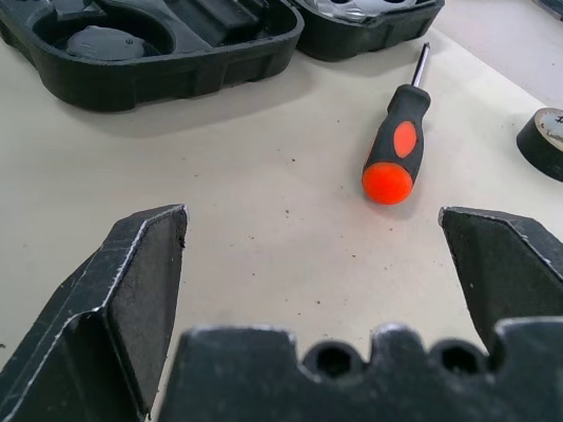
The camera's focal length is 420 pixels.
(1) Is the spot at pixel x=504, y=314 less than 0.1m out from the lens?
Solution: yes
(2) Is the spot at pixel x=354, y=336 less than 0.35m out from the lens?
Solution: yes
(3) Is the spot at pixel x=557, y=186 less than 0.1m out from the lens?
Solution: no
